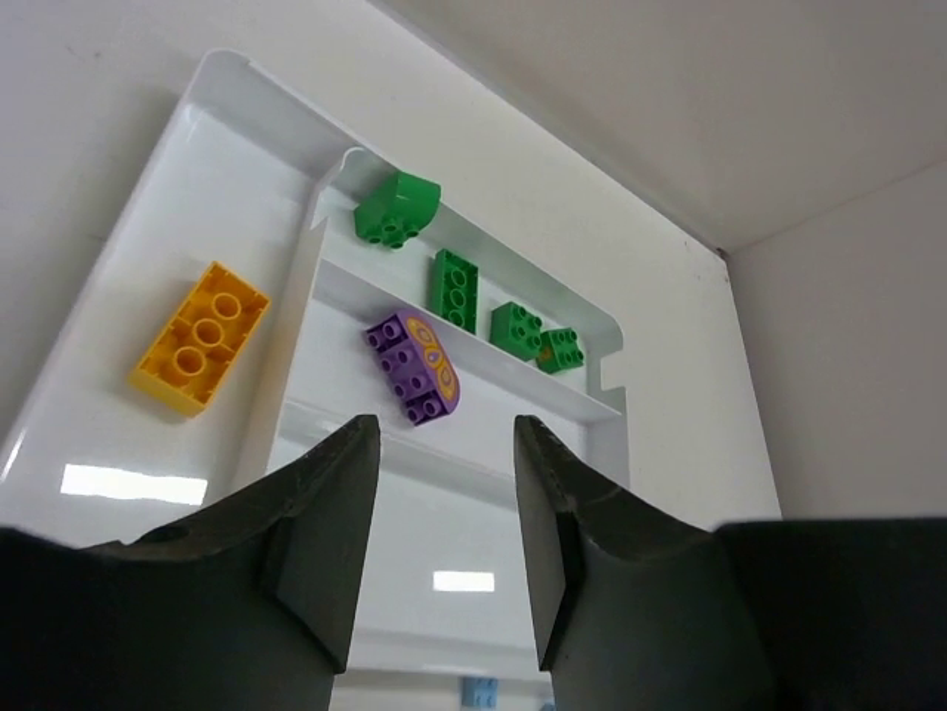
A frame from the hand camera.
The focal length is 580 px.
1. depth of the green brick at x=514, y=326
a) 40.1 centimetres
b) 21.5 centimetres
a
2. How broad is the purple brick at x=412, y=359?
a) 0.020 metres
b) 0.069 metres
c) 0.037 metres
c
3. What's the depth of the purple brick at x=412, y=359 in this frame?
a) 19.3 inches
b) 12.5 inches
b
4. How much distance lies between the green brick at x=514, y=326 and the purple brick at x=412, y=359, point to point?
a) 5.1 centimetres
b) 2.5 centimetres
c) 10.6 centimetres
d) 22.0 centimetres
c
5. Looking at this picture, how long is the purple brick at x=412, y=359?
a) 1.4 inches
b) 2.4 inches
b
